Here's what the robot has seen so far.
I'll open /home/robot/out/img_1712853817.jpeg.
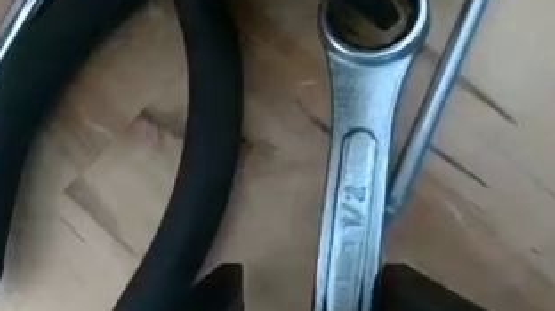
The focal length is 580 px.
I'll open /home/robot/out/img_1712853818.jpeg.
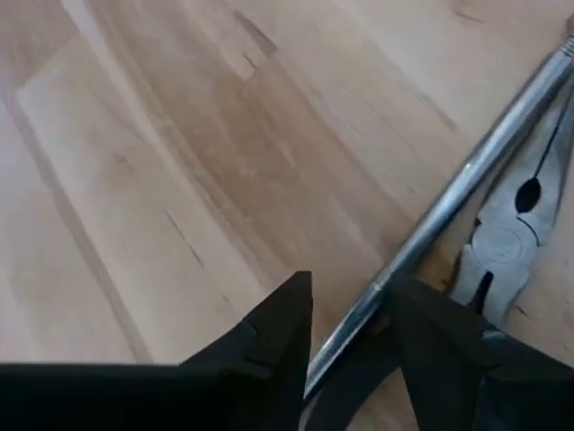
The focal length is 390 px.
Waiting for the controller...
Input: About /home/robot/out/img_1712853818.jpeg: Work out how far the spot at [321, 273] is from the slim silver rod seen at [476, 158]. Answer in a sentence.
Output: The real-world distance between the spot at [321, 273] and the slim silver rod seen at [476, 158] is approximately 5.9 cm.
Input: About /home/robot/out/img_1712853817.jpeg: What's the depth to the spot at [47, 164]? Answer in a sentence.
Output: From where the picture was taken, the spot at [47, 164] is about 11.2 cm away.
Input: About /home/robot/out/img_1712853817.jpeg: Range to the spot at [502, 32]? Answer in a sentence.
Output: The distance from the camera to the spot at [502, 32] comes out to 10.1 cm.
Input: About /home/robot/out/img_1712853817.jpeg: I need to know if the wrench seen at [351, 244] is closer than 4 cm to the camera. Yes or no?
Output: no
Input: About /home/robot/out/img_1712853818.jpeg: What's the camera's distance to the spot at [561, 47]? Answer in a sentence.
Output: The spot at [561, 47] has a depth from the camera of 10.9 cm.
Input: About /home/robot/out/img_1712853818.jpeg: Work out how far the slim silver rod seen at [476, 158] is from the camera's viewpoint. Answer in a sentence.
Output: The slim silver rod seen at [476, 158] sits 11.1 cm from the camera.
